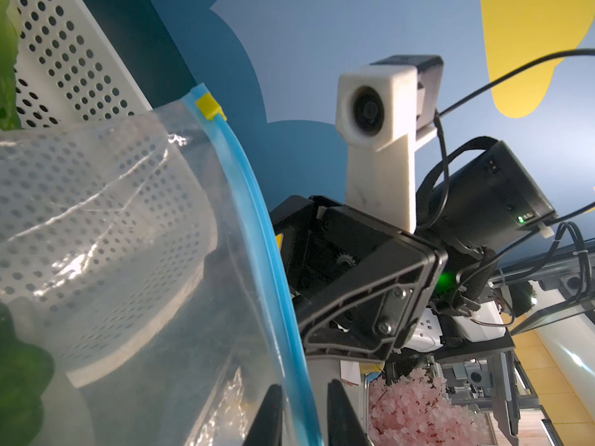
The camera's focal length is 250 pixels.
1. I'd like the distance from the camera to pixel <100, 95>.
approximately 28.3 cm
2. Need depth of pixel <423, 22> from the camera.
approximately 43.2 cm
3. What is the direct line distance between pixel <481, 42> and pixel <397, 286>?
approximately 50.5 cm
